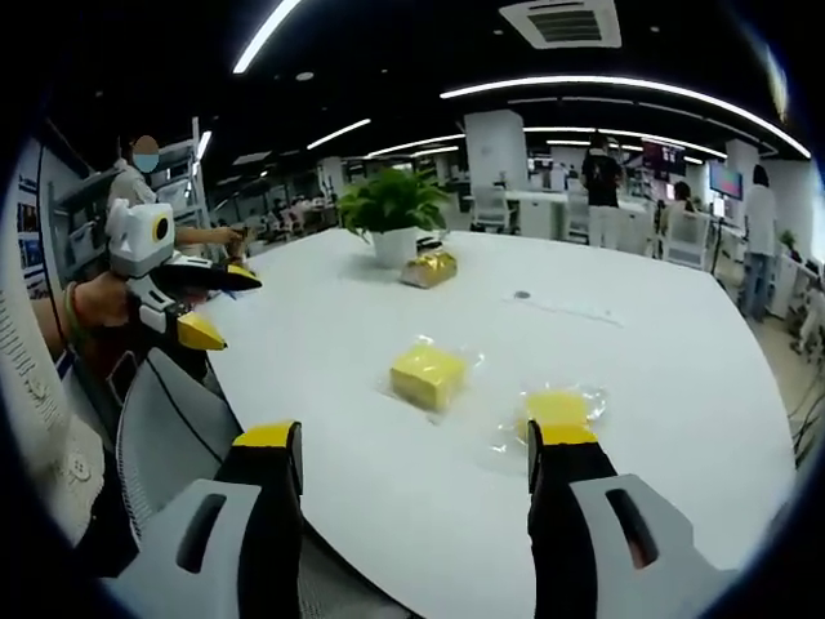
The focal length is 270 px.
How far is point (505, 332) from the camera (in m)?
0.484
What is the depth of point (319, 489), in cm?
24.1
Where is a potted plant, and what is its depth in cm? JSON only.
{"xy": [396, 203], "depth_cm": 77.8}
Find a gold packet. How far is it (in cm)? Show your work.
Pixel: (433, 267)
Edge pixels: (405, 282), (454, 257)
Span in pixels = sqrt((454 - 405)^2 + (282 - 257)^2) = 55 px
True span ≈ 15.7 cm
Depth = focal length * true span / span in pixels = 270 * 15.7 / 55 = 77.1 cm
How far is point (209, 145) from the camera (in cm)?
335.4
